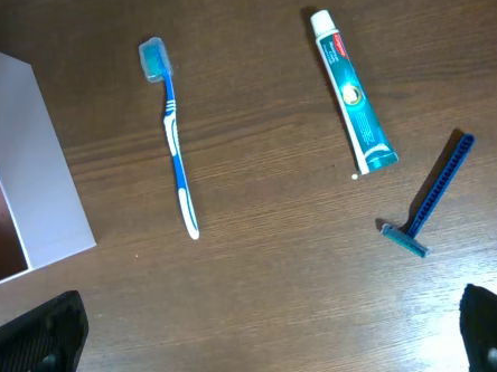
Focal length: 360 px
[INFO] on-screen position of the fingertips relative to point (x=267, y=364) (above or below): above
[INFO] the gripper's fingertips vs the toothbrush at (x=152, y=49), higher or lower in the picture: lower
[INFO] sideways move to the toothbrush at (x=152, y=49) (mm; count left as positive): 101
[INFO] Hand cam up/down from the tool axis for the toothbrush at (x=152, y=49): up
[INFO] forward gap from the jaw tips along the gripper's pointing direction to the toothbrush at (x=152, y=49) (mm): 282
